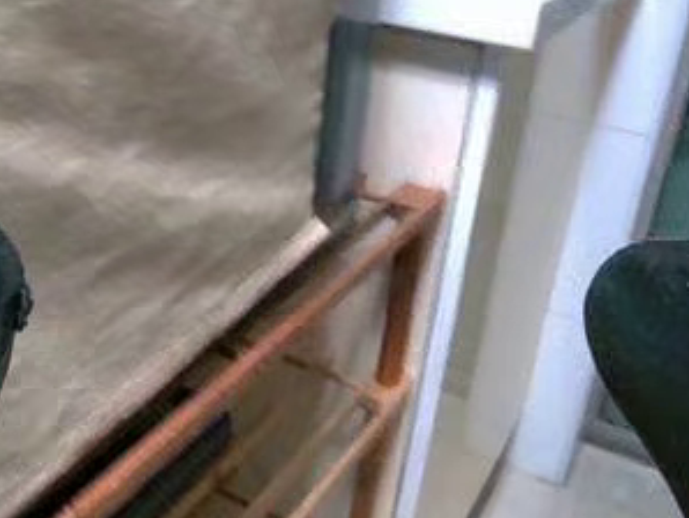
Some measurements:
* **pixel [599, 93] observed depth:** 42 inches
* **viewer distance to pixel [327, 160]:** 22 inches
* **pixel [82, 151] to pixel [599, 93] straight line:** 33 inches
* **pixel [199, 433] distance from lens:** 20 inches
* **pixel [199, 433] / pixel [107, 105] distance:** 9 inches
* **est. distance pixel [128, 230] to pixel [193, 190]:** 2 inches
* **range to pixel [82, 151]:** 13 inches
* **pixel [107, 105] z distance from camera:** 13 inches
